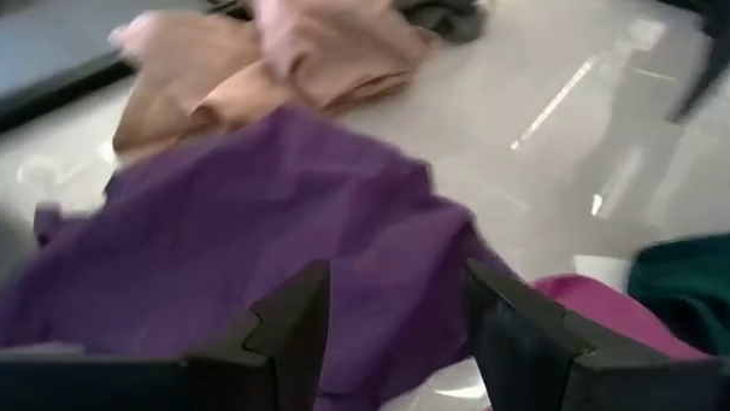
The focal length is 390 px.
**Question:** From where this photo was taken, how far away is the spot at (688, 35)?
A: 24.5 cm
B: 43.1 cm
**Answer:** B

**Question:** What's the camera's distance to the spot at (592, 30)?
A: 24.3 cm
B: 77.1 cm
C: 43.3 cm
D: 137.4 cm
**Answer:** C

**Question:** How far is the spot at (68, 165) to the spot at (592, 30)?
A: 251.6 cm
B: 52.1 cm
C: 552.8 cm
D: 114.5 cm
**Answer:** B

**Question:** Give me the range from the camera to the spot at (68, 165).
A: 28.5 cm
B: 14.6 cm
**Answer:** A

